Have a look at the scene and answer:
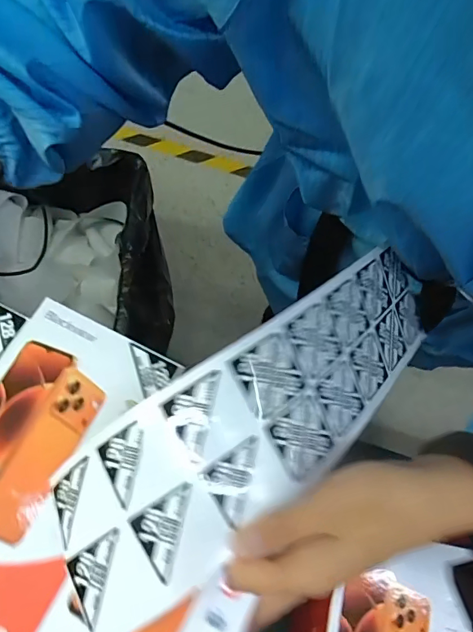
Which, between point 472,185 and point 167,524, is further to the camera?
point 472,185

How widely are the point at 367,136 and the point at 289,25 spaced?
0.06 m

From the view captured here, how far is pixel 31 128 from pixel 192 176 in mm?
1070

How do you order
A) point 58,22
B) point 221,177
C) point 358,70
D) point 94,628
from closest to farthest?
point 94,628, point 358,70, point 58,22, point 221,177

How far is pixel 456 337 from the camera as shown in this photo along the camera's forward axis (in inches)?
18.62

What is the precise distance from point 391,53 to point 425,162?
0.05 m

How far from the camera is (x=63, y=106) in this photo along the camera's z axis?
0.911ft

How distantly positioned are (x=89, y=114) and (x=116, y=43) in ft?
0.16

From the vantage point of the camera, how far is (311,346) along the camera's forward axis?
233mm

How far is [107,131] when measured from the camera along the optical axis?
12.66 inches

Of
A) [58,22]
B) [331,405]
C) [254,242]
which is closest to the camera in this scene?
[331,405]

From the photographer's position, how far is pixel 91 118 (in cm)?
30.4

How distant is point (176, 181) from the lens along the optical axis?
1270 mm

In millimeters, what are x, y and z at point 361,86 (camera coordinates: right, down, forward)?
(57, -104, 206)

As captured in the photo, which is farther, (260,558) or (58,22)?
(58,22)

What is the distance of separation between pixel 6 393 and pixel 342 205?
0.838 feet

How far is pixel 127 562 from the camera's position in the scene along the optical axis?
7.25 inches

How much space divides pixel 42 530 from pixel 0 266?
0.52 metres

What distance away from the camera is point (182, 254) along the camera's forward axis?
1.24m

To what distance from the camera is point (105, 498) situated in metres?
0.20

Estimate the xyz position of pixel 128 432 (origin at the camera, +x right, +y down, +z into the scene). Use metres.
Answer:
(-0.051, 0.055, 0.200)

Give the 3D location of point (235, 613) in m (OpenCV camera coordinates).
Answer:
(0.000, 0.148, 0.205)

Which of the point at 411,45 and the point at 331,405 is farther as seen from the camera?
the point at 331,405
